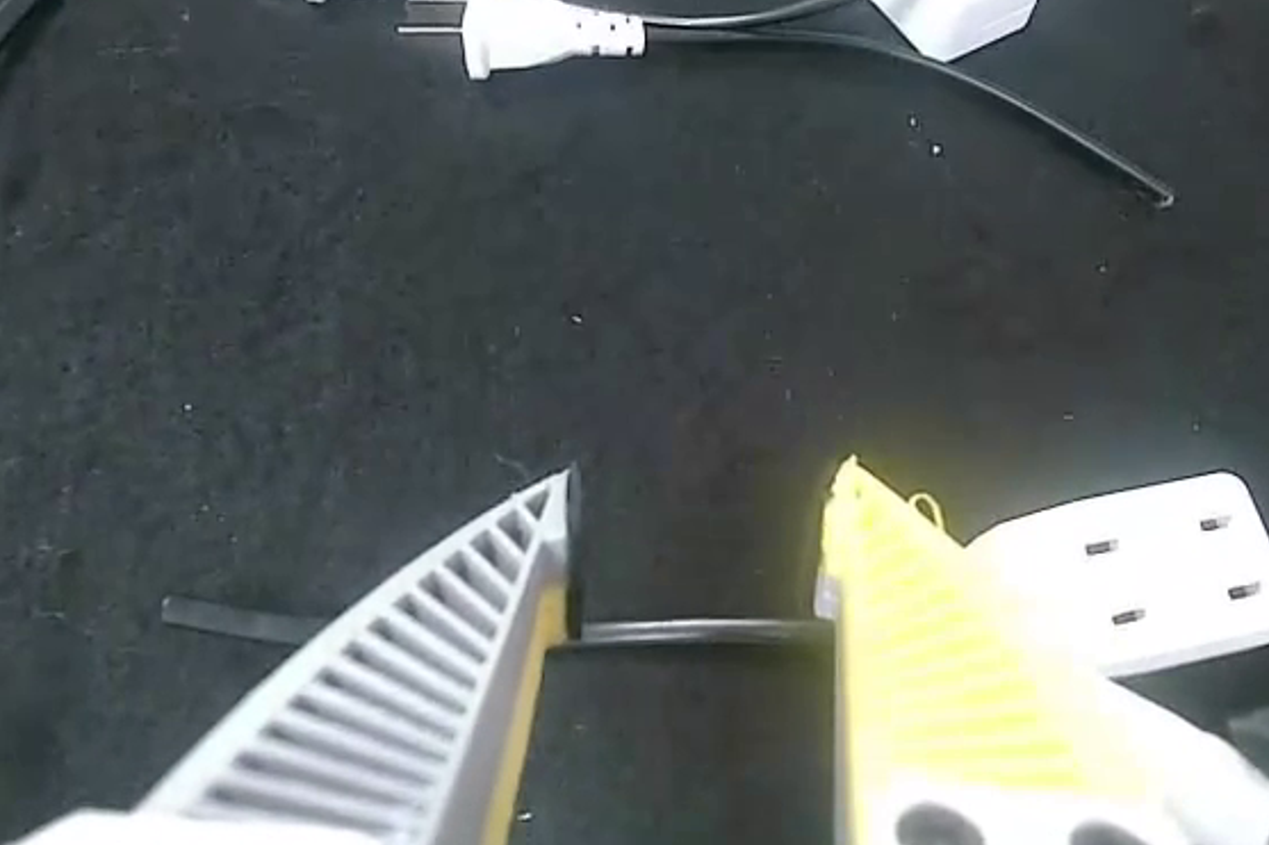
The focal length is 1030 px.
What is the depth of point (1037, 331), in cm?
21.5
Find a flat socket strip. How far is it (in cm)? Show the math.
Pixel: (1142, 568)
Endpoints: (1116, 493), (1158, 670)
Size in the image = √((1158 - 1116)² + (670 - 493)²) = 182 px
Actual size ≈ 3.0 cm
Depth = focal length × actual size / size in the image = 1030 × 3.0 / 182 = 17.0 cm
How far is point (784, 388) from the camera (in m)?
0.205
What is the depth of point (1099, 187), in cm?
23.2
